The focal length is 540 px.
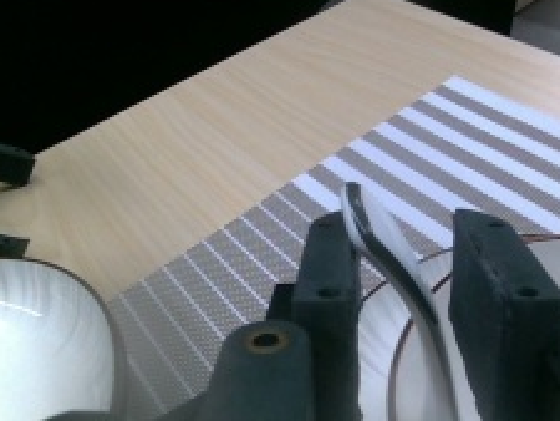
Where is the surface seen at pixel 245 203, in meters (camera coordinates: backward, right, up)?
(-0.326, -0.019, 0.004)

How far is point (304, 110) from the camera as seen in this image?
0.382 metres

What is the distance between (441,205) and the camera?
11.40 inches

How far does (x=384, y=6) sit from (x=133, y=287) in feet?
1.095

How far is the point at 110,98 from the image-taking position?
1232mm

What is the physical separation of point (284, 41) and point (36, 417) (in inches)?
13.28

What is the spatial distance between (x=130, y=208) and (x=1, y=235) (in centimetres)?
6.9

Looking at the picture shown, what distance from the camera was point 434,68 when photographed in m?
0.390

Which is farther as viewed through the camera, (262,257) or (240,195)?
(240,195)

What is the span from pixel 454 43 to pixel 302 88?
0.125 metres

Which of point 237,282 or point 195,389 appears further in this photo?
point 237,282

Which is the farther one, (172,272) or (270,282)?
(172,272)

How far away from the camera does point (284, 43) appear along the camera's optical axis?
461mm

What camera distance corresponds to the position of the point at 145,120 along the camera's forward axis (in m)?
0.416

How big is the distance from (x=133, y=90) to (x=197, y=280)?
104.0 cm

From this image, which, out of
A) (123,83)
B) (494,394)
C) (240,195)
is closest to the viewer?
(494,394)

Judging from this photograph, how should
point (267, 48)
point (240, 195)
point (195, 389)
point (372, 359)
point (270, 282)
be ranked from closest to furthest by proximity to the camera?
point (372, 359) → point (195, 389) → point (270, 282) → point (240, 195) → point (267, 48)

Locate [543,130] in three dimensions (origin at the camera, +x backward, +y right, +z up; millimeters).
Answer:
(-315, 163, 50)

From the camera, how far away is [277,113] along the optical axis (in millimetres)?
388

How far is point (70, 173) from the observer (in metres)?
0.386

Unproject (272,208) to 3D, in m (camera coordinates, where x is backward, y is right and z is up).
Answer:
(-0.318, -0.003, 0.001)

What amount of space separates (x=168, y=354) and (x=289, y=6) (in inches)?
44.85

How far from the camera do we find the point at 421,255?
0.880 ft
